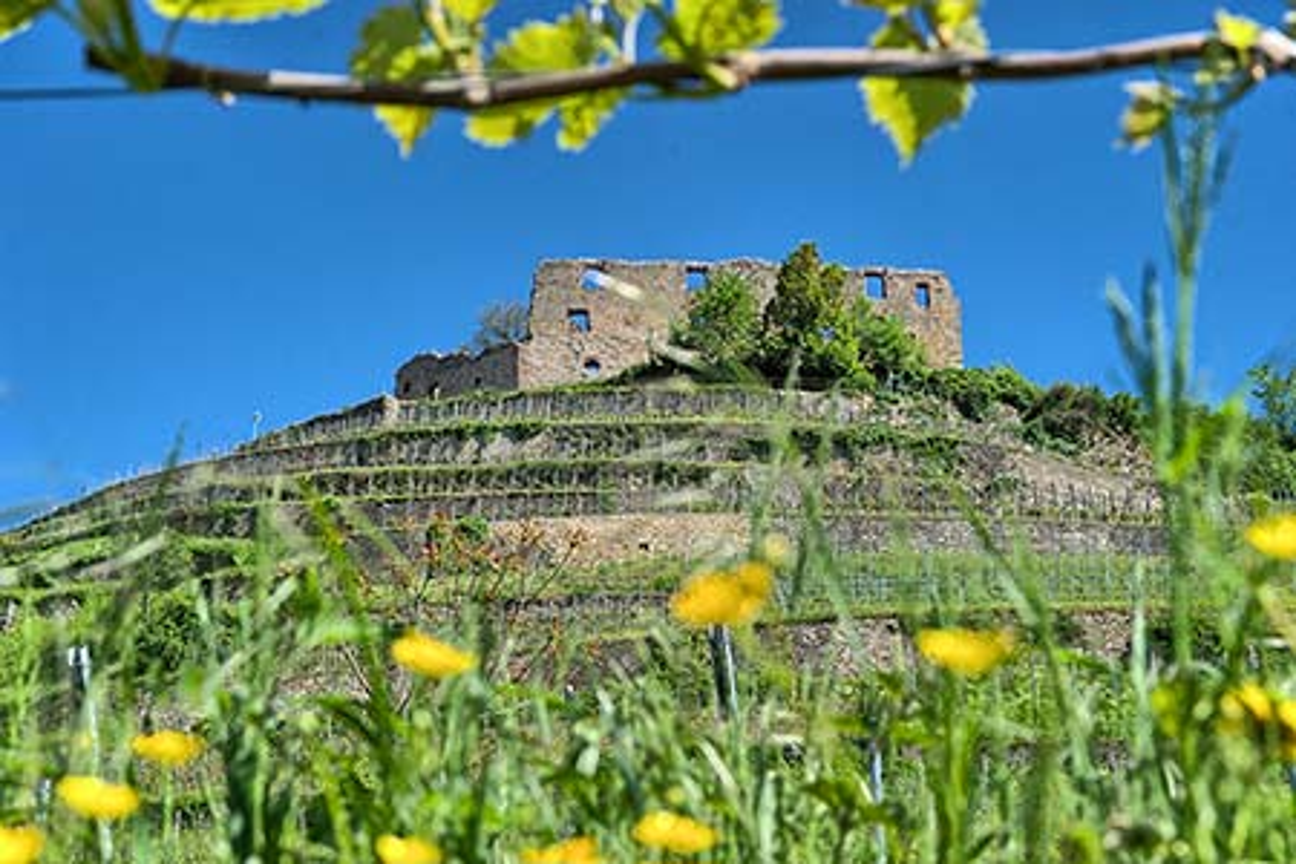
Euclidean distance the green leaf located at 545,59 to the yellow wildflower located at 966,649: 311 mm
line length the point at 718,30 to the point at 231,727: 367 mm
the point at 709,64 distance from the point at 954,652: 273 mm
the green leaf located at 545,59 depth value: 1080 mm
